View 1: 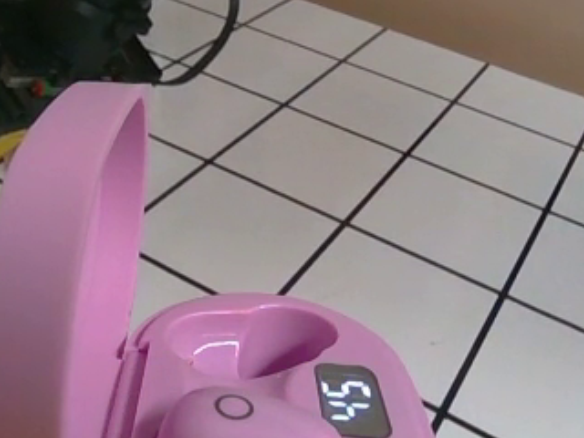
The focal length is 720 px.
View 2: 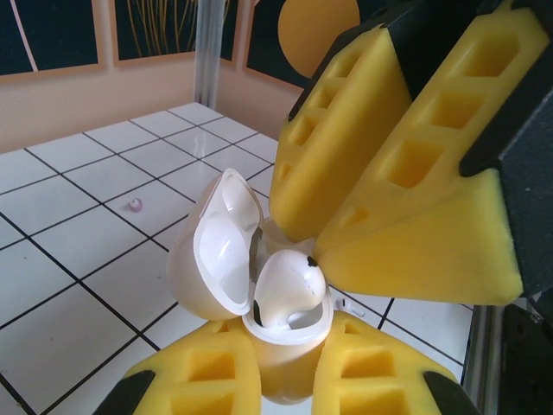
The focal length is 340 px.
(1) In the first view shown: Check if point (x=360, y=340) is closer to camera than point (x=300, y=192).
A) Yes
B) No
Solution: A
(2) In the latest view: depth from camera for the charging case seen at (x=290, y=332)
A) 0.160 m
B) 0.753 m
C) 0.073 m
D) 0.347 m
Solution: C
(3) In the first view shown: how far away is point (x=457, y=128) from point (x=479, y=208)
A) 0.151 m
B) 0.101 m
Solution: B
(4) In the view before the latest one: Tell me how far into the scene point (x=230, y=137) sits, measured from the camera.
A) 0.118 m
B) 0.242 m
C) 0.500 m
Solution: C
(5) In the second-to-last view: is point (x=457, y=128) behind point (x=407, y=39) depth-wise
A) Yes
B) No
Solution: B
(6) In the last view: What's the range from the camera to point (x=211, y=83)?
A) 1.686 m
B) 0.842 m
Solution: B
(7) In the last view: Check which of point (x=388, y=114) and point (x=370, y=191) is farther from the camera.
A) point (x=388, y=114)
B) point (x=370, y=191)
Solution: A
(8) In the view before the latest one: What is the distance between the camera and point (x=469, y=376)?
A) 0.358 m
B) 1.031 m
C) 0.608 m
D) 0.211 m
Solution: A
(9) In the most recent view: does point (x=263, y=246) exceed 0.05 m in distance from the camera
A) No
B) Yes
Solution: B
